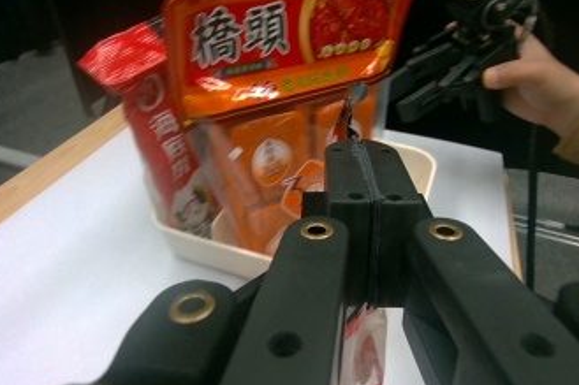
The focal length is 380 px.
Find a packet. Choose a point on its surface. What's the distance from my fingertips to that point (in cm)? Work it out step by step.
Where the fingertips would meet: at (349, 173), depth: about 10.8 cm
Packet: at (124, 62), depth: about 24.1 cm
Ahead = object depth - fingertip depth = 24.1 - 10.8 = 13.3 cm
Right of the fingertips: about -13.7 cm
Down from the fingertips: about -7.7 cm
Distance = sqrt(ahead^2 + right^2 + down^2) = sqrt(13.3^2 + (-13.7)^2 + (-7.7)^2) = 20.6 cm
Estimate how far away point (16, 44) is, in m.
2.026
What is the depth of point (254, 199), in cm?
29.8
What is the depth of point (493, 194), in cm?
46.4
